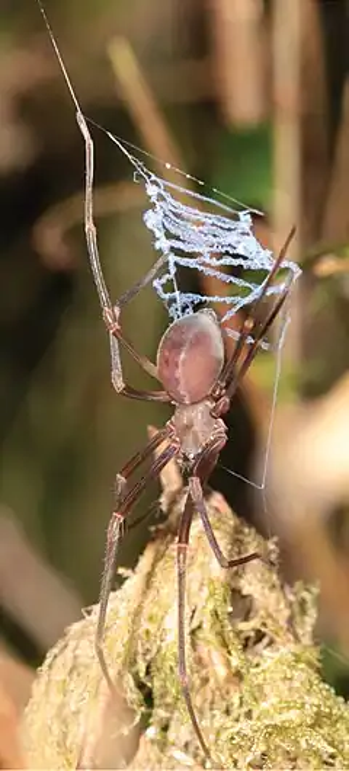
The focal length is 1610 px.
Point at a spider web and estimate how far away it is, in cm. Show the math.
Pixel: (214, 258)
Endpoints: (92, 121), (263, 502)
Size in the image = √((263 − 92)² + (502 − 121)²) = 418 px
True size ≈ 3.9 cm
Distance from the camera = focal length × true size ÷ size in the image = 1610 × 3.9 ÷ 418 = 15.0 cm
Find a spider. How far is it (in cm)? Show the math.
Pixel: (181, 435)
Endpoints: (80, 121), (207, 758)
Size in the image = √((207 − 80)² + (758 − 121)²) = 650 px
True size ≈ 5.5 cm
Distance from the camera = focal length × true size ÷ size in the image = 1610 × 5.5 ÷ 650 = 13.6 cm
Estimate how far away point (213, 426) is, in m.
0.139
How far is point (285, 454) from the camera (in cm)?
17.9
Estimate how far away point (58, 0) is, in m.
0.201
